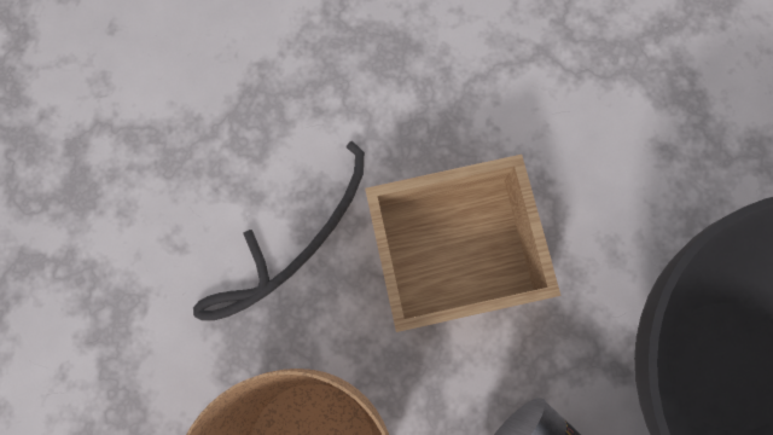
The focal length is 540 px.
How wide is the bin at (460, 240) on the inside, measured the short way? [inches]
2.8

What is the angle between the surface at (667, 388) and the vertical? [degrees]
44

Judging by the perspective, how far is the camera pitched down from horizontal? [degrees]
79

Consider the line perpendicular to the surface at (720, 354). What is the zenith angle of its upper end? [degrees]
0

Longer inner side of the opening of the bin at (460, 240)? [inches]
3.2

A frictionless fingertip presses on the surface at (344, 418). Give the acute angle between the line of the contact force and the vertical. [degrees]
0

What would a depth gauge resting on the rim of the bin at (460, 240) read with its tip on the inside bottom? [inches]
1.3

